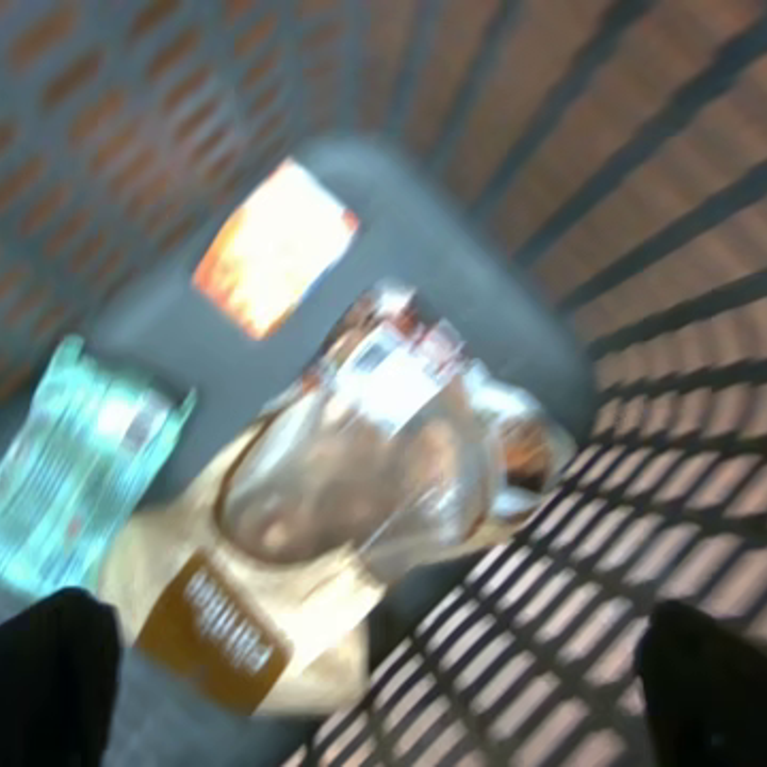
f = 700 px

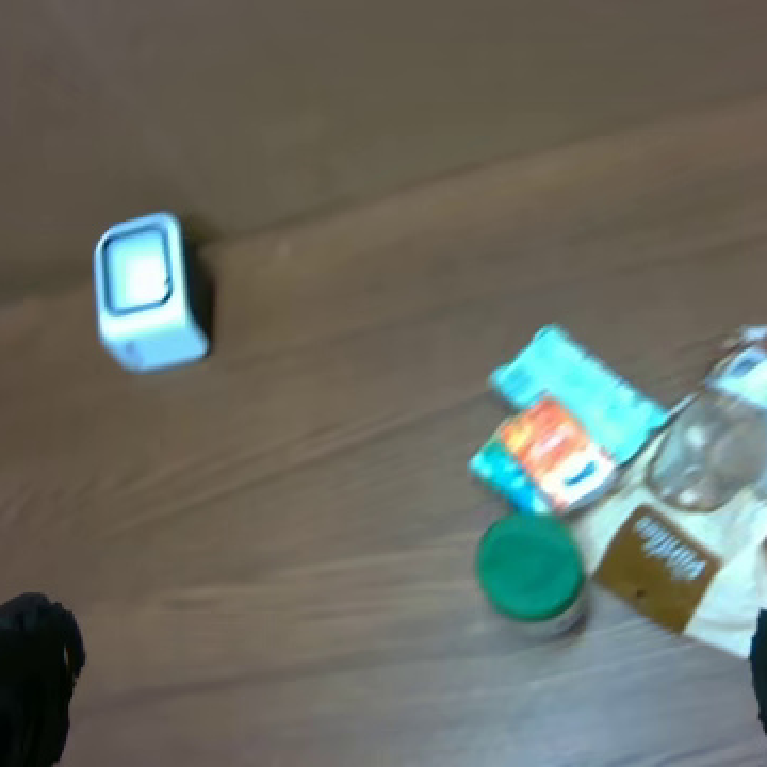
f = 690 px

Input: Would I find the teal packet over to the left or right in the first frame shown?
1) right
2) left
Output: 2) left
